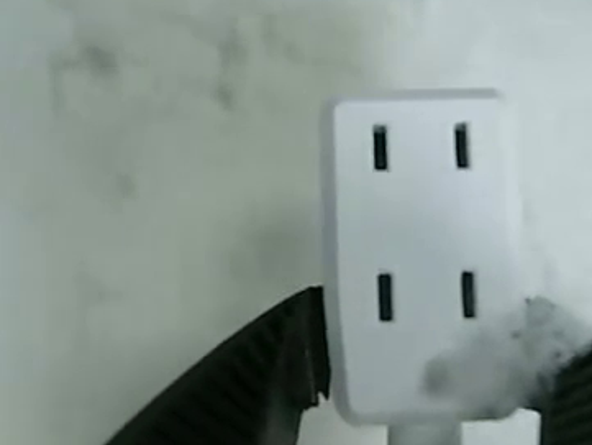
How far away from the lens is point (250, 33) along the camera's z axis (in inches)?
7.36

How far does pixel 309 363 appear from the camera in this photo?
0.125 m

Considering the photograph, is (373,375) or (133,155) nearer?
(373,375)

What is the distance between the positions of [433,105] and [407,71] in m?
0.064

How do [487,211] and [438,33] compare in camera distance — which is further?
[438,33]

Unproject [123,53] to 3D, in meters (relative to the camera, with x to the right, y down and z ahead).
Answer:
(-0.043, -0.043, 0.198)

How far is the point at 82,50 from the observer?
20.1 cm

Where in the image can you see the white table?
[77, 160]

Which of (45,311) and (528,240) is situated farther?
(45,311)

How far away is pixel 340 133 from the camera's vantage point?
0.117 metres

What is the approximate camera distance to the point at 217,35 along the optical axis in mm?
189

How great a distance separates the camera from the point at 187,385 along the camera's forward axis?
0.366ft

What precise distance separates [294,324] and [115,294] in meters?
0.099

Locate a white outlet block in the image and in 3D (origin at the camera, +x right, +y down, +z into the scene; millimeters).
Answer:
(420, 209), at (19, -2, 115)

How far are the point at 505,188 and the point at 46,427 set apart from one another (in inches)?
6.53

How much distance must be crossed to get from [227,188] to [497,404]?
106 millimetres

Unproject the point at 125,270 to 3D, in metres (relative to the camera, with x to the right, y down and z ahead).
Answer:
(-0.046, 0.013, 0.210)

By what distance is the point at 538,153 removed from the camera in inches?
6.74

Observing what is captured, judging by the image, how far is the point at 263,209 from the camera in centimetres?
19.5
